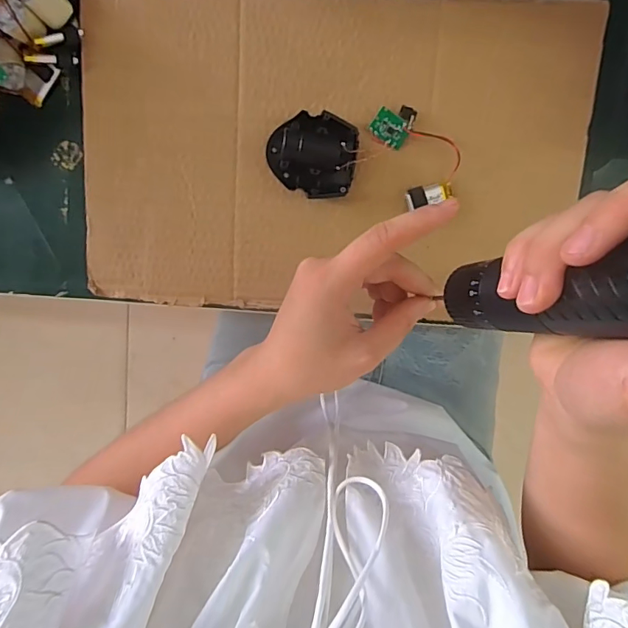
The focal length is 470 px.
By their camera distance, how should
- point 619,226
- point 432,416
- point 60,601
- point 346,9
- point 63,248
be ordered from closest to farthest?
1. point 619,226
2. point 60,601
3. point 346,9
4. point 63,248
5. point 432,416

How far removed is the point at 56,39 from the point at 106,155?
0.07 metres

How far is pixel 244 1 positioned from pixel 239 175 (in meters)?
0.11

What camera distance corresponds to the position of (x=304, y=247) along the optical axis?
1.120 ft

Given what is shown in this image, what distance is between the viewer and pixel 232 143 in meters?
0.33

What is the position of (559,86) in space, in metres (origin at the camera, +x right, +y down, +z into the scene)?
(0.164, -0.152, 0.315)

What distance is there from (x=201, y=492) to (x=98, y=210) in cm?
20.8

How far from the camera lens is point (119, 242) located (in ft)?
1.11

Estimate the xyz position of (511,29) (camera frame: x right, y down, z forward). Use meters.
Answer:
(0.130, -0.188, 0.312)

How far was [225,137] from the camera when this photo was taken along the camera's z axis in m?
0.33

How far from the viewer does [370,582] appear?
0.788 ft

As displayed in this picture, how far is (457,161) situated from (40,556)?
0.32 metres

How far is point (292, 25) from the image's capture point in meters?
0.31

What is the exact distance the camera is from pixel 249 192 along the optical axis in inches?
13.21

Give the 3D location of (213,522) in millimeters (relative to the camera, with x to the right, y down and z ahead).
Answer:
(-59, 123, 278)

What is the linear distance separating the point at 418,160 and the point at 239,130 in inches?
4.95

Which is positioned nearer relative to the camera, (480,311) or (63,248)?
(480,311)

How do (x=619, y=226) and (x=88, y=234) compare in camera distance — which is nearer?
(x=619, y=226)

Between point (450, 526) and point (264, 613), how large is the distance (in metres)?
0.11

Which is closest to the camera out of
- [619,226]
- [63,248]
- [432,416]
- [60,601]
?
[619,226]

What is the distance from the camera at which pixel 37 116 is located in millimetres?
331

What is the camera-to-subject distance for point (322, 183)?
330mm

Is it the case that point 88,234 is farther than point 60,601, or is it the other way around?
point 88,234
